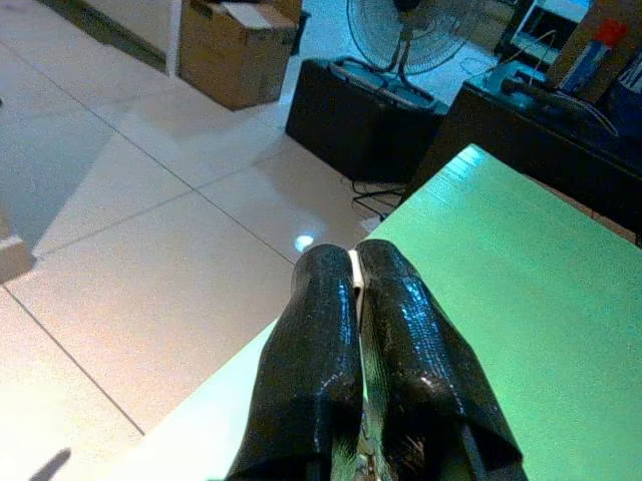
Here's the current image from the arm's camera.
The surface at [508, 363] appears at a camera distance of 29.6 centimeters.
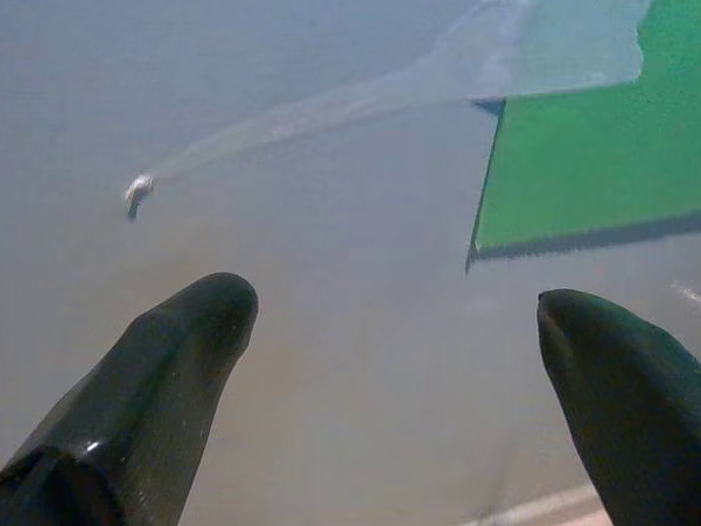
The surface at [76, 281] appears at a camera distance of 21.5 centimeters.
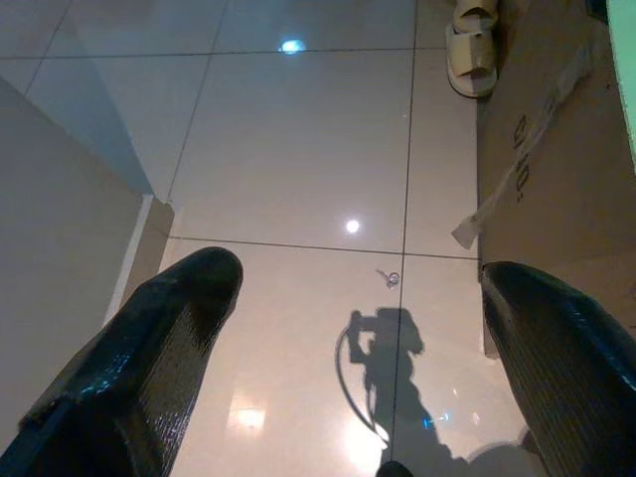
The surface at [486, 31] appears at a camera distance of 88.1 centimeters.
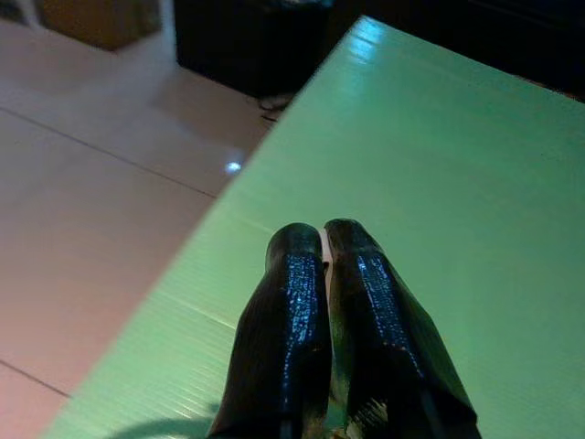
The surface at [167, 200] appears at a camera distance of 87.3 centimeters.
